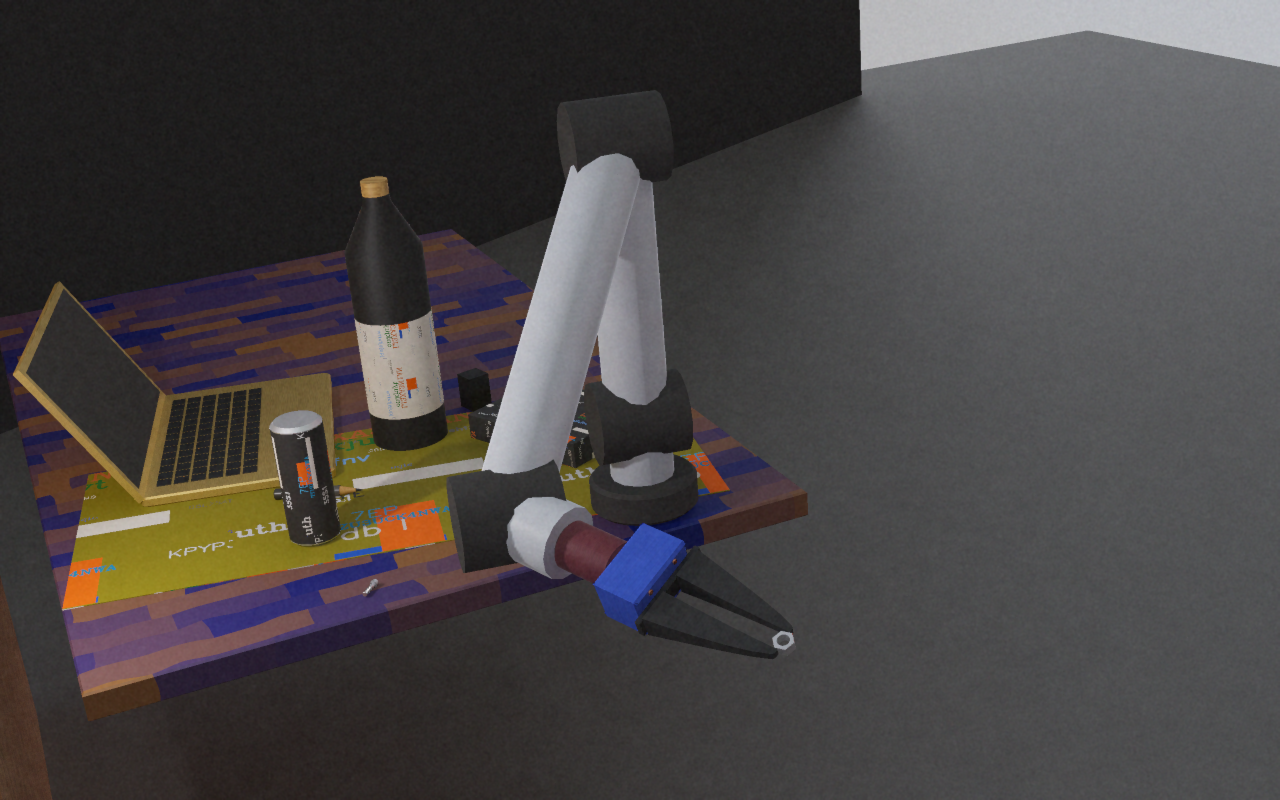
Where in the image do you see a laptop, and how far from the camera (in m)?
(154, 423), 1.937 m

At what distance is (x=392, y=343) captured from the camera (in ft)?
5.894

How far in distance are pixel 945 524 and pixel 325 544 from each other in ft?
5.494

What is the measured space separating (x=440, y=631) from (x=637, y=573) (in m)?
1.598

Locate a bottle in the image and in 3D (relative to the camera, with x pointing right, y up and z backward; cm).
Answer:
[394,325], at (-27.6, 8.4, -178.9)

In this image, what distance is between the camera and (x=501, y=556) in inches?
53.68

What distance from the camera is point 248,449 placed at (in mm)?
1854

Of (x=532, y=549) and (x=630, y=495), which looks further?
(x=630, y=495)

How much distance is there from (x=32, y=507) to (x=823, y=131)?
3.495 m

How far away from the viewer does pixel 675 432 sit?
5.270 feet

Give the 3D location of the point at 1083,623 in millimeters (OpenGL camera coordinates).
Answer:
(747, -377, -2683)

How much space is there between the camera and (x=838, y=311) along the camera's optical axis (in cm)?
418.4

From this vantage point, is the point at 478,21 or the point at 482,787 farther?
the point at 478,21

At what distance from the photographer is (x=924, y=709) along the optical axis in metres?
2.488

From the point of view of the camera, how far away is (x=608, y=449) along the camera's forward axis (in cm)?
159.6

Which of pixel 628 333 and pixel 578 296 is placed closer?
pixel 578 296

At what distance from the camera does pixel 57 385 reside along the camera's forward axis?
5.710ft

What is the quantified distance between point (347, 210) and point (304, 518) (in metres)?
3.047

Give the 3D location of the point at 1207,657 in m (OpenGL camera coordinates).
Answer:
(0.912, -0.414, -2.560)
